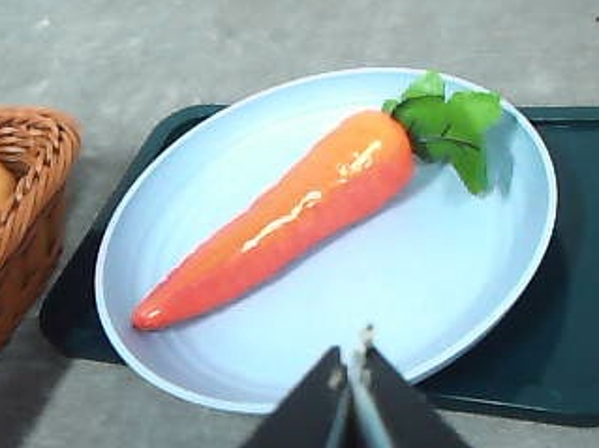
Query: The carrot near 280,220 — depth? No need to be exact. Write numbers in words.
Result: Three hundred sixty millimetres.
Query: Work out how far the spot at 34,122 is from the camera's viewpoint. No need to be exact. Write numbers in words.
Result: Four hundred eleven millimetres.
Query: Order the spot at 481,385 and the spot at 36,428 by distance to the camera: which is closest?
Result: The spot at 481,385.
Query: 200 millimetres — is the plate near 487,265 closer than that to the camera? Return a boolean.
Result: False
